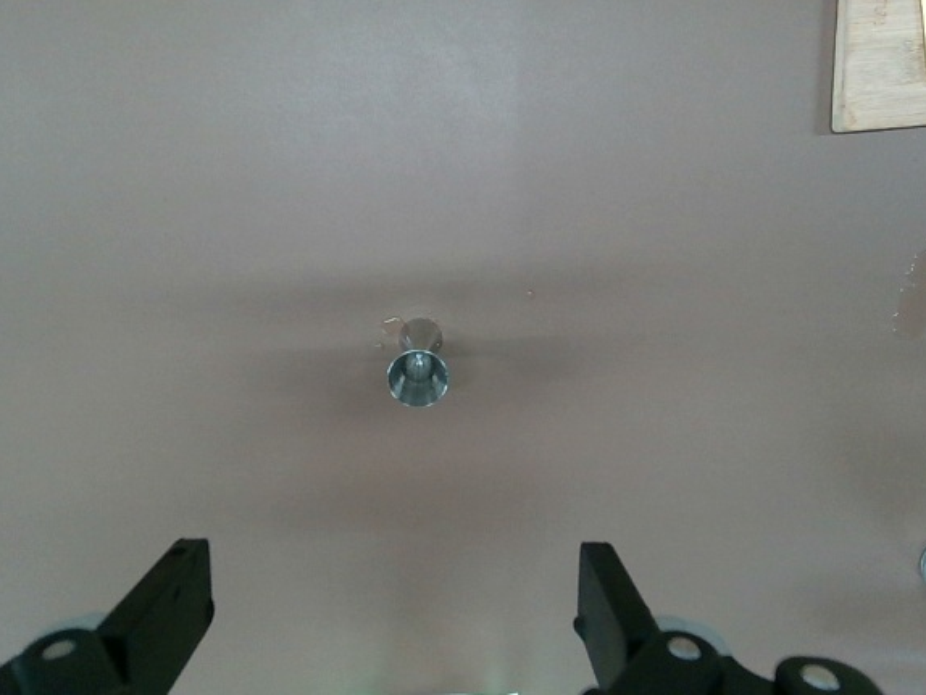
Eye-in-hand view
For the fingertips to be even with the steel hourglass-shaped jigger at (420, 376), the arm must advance 13.7 in.
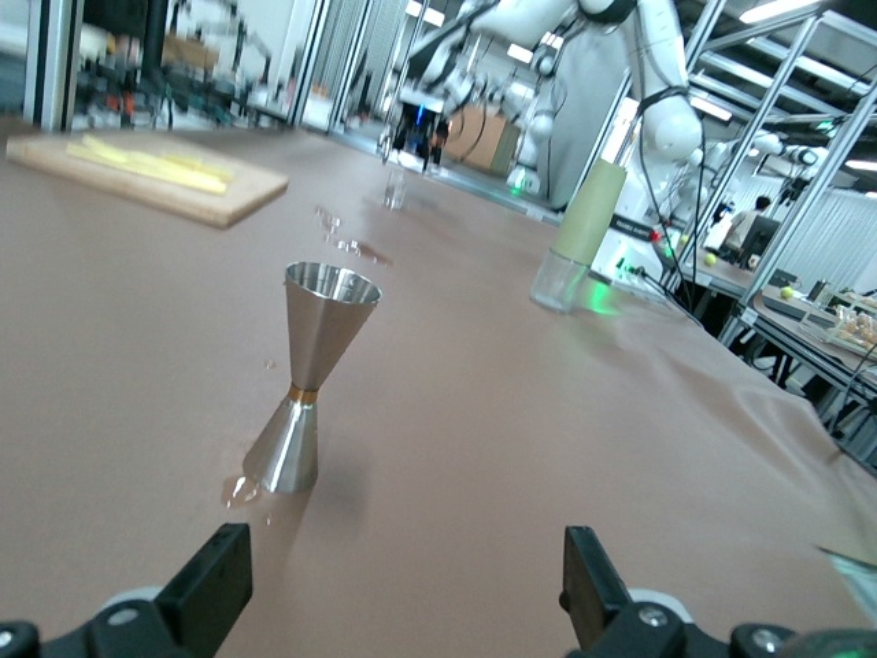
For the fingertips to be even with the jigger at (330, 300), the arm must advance 3.1 in.
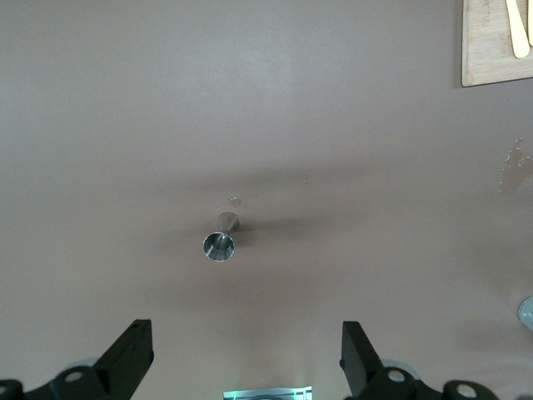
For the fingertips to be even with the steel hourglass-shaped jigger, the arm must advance 14.4 in.
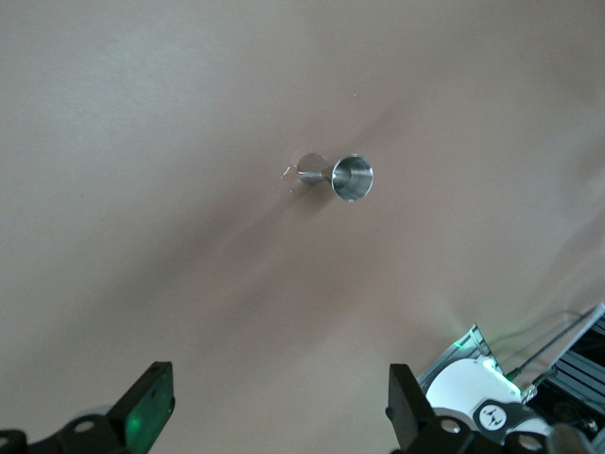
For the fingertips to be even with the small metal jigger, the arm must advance 9.7 in.
